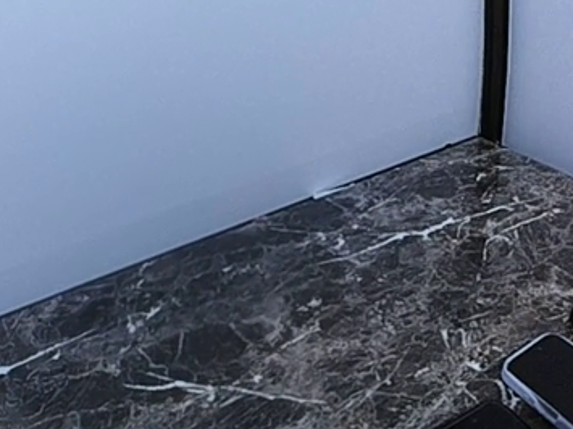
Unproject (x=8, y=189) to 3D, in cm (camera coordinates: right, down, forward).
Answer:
(-28.3, -2.9, 51.9)

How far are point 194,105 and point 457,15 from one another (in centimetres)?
44.0

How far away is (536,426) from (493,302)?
0.501 ft

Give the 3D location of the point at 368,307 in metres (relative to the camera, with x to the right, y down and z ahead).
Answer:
(0.078, 0.086, 0.516)

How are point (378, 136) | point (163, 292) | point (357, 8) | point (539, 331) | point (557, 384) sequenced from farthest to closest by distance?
1. point (378, 136)
2. point (357, 8)
3. point (163, 292)
4. point (539, 331)
5. point (557, 384)

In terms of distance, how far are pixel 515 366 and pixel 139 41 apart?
470mm

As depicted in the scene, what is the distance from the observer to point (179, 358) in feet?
1.537

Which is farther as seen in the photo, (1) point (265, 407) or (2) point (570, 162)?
(2) point (570, 162)

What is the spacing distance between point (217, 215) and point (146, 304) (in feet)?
0.558

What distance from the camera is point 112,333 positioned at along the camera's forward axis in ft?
1.649

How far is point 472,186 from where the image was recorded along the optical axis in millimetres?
712

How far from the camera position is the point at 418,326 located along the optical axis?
1.599 ft

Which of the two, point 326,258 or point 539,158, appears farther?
point 539,158

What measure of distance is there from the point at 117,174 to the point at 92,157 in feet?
0.117

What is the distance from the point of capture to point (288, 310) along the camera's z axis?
51.9cm

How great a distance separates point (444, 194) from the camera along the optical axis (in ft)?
2.288

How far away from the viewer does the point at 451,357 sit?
450 mm

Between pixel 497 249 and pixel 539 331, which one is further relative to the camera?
pixel 497 249

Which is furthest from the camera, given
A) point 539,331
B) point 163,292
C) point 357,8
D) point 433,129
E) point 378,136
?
point 433,129

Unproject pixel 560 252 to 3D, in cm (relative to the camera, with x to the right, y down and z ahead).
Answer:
(30.7, 3.8, 56.9)

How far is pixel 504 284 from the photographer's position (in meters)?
0.529

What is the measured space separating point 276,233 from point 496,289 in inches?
10.07

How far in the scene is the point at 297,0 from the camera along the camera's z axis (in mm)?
626
